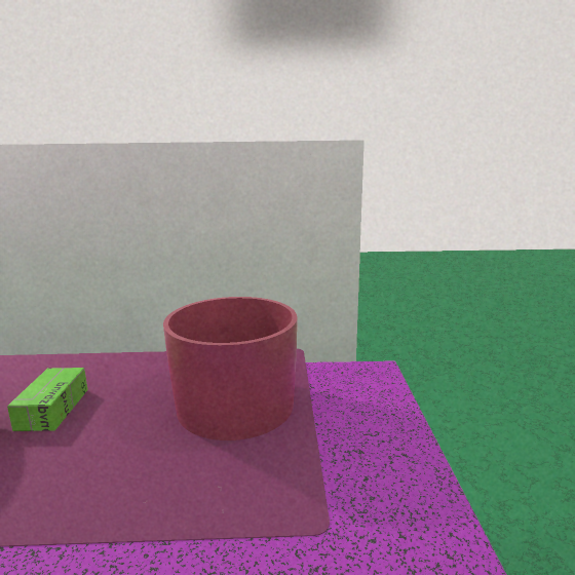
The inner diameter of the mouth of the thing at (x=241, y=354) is 0.12 metres.
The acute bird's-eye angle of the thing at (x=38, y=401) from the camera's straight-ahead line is 0 degrees.
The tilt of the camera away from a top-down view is 73 degrees.
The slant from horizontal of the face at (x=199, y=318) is 88 degrees.
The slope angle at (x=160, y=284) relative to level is 90 degrees.
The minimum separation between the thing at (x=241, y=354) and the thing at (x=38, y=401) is 0.11 metres.
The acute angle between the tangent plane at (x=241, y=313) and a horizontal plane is 88 degrees.
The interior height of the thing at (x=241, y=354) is 0.10 metres.
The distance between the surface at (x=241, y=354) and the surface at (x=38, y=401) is 0.21 metres.
